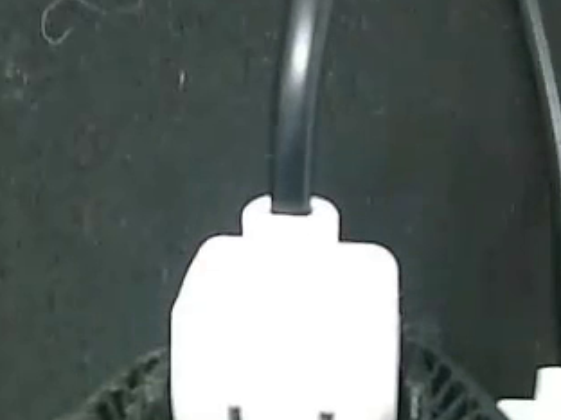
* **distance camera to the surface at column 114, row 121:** 6.1 inches.
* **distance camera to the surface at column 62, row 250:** 6.0 inches.
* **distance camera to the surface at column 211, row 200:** 6.1 inches.
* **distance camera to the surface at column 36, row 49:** 6.1 inches.
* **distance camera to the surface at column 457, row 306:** 6.3 inches.
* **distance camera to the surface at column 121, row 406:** 4.4 inches.
